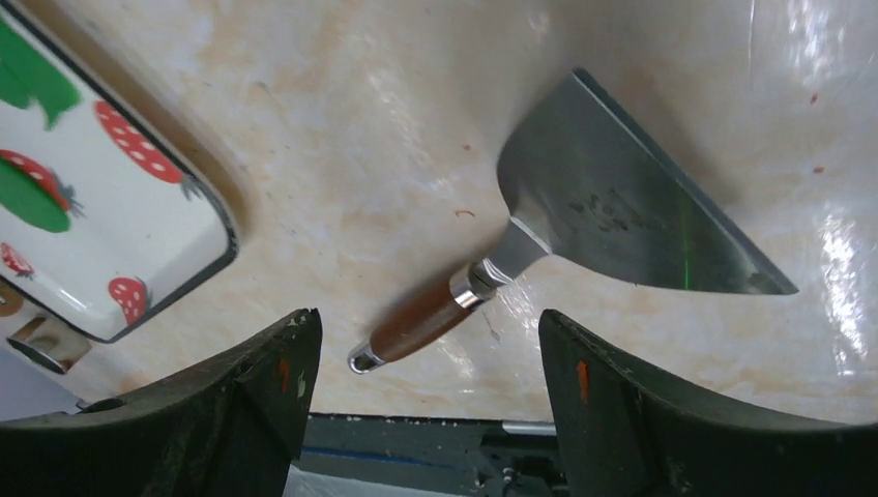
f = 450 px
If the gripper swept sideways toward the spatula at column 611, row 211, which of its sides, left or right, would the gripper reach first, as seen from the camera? left
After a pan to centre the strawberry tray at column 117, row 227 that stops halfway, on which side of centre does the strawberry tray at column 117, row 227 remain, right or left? left
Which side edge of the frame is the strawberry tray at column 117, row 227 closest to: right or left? left
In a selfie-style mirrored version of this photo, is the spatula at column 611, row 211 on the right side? no
